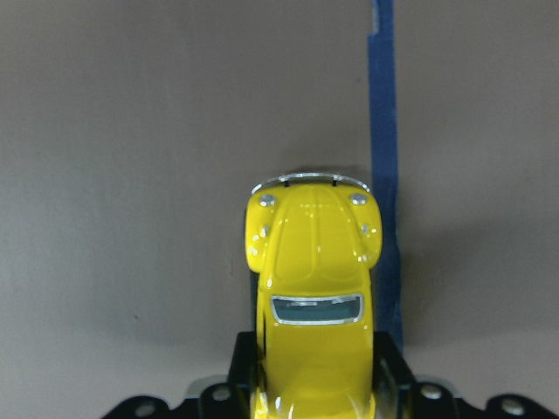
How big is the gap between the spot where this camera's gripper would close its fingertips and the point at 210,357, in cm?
4.2

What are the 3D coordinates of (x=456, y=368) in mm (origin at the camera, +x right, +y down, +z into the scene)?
(72, 65, 168)

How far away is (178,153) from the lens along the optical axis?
15.4cm

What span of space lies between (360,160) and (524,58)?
0.072m

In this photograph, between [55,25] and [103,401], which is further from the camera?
[103,401]

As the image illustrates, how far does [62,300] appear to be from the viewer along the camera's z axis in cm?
16.1

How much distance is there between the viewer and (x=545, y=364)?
16.8 cm

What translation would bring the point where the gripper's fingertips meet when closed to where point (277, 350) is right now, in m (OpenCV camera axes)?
(-0.014, -0.015, -0.036)

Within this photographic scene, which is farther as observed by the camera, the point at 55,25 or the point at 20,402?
the point at 20,402

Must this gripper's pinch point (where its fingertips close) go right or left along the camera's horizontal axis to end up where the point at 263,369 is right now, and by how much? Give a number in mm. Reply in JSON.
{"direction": "left", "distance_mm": 18}

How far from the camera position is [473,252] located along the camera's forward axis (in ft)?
0.528

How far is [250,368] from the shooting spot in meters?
0.120

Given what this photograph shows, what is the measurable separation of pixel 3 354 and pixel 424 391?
161 millimetres

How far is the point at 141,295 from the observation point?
161 mm

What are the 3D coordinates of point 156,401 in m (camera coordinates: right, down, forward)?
(-0.031, 0.047, 0.099)

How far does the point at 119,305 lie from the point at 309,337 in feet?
0.270

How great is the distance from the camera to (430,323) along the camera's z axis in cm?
16.5

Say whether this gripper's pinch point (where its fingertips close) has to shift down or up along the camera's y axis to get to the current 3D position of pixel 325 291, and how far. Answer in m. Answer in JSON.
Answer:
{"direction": "up", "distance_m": 0.032}

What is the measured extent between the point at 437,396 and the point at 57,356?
14.5 centimetres

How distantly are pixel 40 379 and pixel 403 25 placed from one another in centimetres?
19.9

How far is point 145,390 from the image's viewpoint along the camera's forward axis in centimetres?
16.7

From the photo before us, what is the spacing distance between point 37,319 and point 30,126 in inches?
3.00

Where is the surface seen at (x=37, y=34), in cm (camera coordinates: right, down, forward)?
(-8.9, -6.5, 14.7)

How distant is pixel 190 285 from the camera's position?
161 mm
